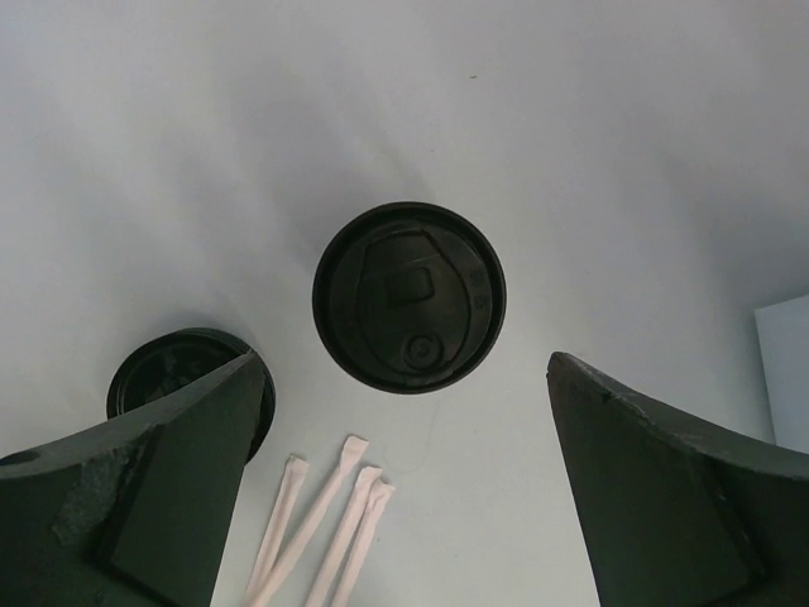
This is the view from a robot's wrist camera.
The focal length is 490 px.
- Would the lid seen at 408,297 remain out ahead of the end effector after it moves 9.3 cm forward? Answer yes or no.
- no
